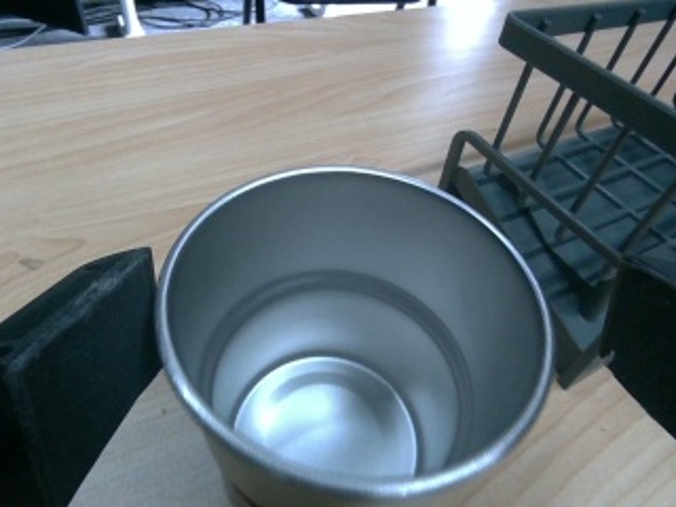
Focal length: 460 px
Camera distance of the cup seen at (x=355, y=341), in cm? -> ~14.4 cm
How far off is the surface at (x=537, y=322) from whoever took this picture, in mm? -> ~94 mm
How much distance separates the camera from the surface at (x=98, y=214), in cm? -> ~21.2 cm
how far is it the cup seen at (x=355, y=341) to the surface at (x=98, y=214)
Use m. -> ~0.142 m
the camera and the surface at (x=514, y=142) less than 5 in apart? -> No
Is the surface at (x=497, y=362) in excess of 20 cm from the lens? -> No
